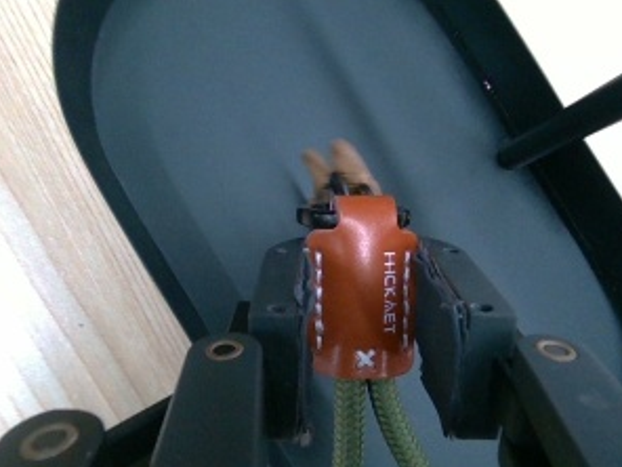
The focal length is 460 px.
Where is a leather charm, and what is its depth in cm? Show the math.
Location: (362, 282)
Opposite edges: (362, 196), (362, 377)
Size in pixels = 377 - 196 = 181 px
Real size ≈ 3.4 cm
Depth = focal length * real size / size in pixels = 460 * 3.4 / 181 = 8.6 cm
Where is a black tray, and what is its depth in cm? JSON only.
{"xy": [211, 85], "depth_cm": 18.2}
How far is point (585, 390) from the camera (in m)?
0.060
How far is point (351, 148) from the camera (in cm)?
18.4
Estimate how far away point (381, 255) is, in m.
0.084
